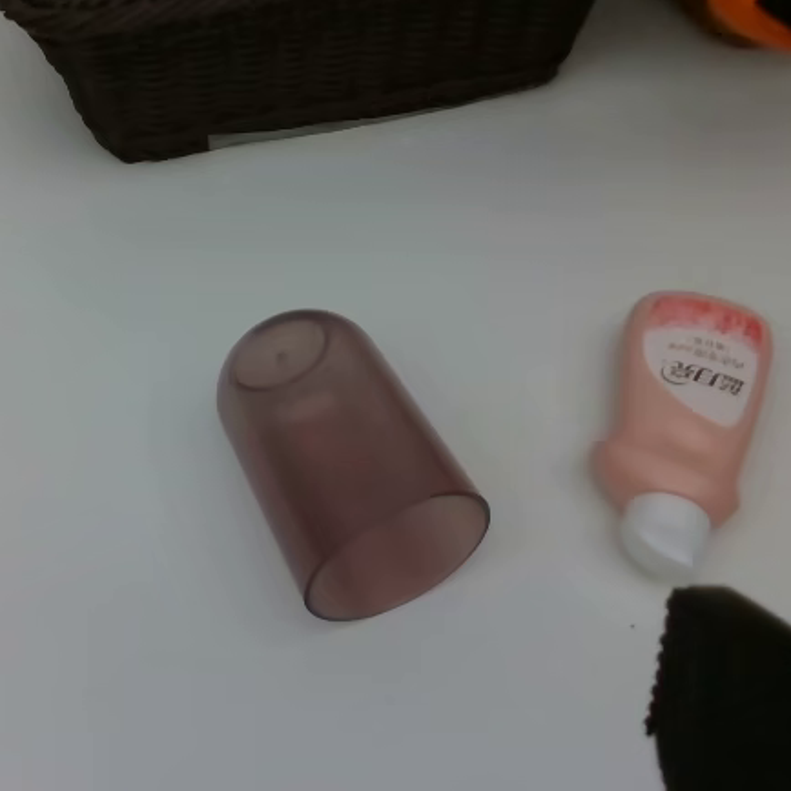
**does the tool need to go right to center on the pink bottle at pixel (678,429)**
yes

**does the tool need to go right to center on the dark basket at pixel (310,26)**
yes

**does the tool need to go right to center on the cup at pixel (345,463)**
yes

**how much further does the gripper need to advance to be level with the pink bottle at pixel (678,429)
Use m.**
0.221m

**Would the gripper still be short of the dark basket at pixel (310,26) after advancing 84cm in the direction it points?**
no

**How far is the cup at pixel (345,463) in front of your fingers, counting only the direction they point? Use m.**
0.191m

